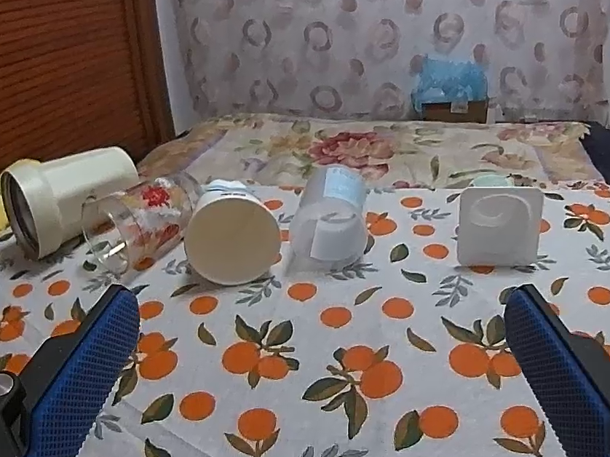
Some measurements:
### Camera-to-paper cup located at x=233, y=234 range? Report lengths in cm.
31.6

### Is the width of the paper cup located at x=233, y=234 above 4 centimetres?
yes

### I'd like to know the distance between the orange-print cloth located at x=338, y=444 and the paper cup located at x=233, y=234. Report lengths in cm.
16.9

